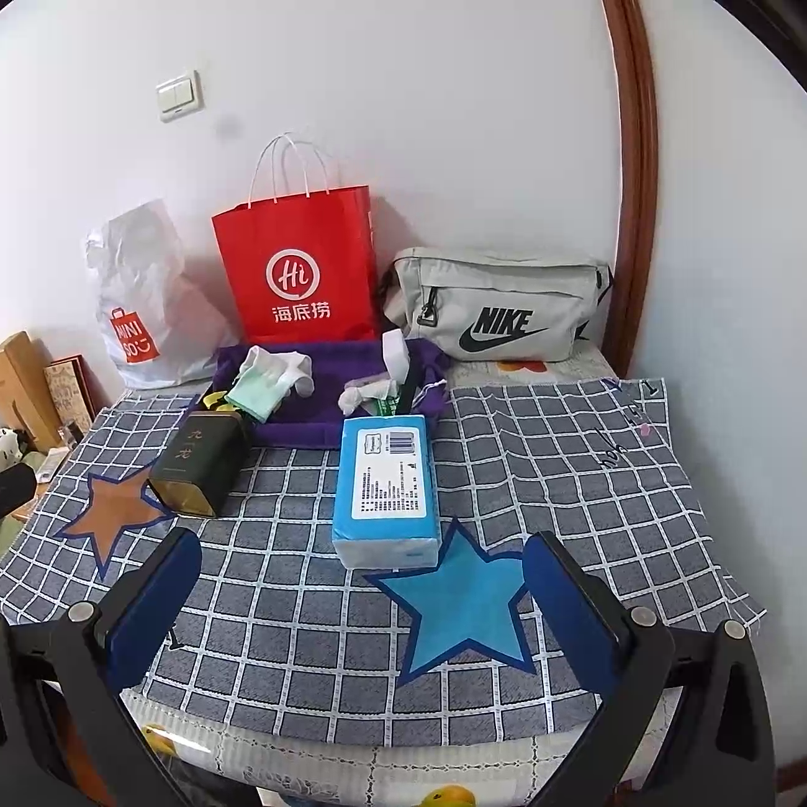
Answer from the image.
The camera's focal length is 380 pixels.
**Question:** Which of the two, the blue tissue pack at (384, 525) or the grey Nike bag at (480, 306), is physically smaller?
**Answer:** blue tissue pack

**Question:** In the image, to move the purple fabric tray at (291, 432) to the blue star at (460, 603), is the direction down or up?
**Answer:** down

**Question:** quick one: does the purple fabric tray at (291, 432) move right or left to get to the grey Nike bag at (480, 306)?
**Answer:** right

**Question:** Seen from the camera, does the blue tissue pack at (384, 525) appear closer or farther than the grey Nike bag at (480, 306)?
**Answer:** closer

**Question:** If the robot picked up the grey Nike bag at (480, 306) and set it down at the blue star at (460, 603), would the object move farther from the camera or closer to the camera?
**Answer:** closer

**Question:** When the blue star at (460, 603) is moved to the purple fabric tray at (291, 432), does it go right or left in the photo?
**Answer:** left

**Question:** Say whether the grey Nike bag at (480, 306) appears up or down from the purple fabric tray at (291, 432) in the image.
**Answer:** up

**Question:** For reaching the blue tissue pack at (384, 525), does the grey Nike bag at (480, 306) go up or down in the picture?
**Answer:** down

